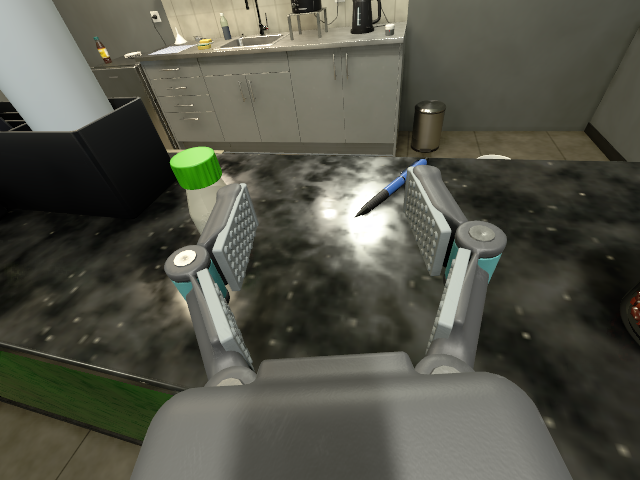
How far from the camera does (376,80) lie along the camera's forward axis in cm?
220.7

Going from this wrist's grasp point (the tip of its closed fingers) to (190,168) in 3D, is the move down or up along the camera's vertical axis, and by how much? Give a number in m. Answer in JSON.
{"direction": "up", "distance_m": 0.044}

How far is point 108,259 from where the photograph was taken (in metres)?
0.297

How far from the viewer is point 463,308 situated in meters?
0.078

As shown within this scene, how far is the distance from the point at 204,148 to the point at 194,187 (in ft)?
0.126

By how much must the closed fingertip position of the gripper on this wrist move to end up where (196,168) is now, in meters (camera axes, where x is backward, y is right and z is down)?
(-0.110, -0.106, -0.044)

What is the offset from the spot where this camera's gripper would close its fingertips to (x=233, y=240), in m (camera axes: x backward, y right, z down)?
(0.020, -0.038, 0.015)

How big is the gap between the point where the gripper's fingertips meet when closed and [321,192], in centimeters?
21.2

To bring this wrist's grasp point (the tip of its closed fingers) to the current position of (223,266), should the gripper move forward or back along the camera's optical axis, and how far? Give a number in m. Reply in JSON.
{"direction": "back", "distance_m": 0.026}

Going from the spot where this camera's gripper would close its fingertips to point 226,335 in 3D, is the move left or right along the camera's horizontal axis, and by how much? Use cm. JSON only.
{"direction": "left", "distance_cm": 2.9}

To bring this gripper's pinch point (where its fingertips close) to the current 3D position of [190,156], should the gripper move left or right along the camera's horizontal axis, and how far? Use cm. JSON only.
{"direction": "left", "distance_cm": 11.6}

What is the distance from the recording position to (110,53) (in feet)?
10.411

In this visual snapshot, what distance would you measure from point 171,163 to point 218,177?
3.9 cm

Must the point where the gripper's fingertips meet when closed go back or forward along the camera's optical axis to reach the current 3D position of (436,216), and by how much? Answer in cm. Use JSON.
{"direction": "back", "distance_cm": 3.1}

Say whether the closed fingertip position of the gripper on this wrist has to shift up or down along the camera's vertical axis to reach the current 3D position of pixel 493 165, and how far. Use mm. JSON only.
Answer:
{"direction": "up", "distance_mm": 72}

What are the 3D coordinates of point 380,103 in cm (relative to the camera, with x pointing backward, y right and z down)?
(-231.1, 47.3, -106.7)

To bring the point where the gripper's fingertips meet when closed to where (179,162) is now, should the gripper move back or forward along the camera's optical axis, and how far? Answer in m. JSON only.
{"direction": "forward", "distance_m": 0.115}

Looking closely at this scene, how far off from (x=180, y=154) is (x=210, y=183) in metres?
0.038

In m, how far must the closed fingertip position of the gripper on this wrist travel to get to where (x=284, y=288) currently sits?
0.128

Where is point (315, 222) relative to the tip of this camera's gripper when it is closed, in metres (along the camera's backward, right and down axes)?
(-0.169, -0.008, -0.003)
